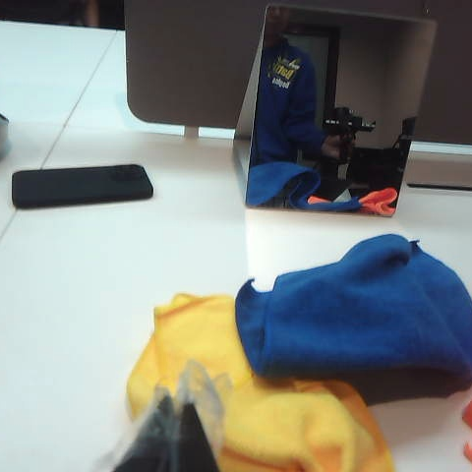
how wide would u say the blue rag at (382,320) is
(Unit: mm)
113 mm.

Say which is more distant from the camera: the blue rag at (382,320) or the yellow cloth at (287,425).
The blue rag.

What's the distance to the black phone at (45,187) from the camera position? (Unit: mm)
537 mm.

